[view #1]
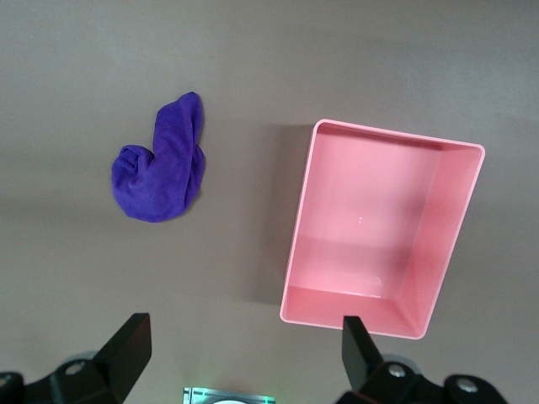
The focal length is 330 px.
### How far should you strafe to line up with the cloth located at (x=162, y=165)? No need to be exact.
16 centimetres left.

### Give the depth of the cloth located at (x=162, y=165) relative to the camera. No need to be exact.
52 centimetres.

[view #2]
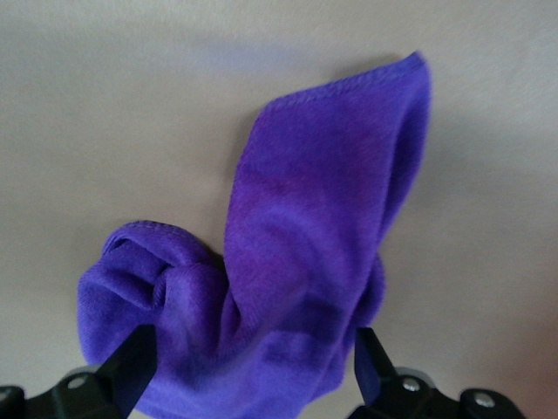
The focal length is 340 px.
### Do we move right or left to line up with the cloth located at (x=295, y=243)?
Right.

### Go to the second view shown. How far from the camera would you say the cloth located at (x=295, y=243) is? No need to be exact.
14 centimetres.

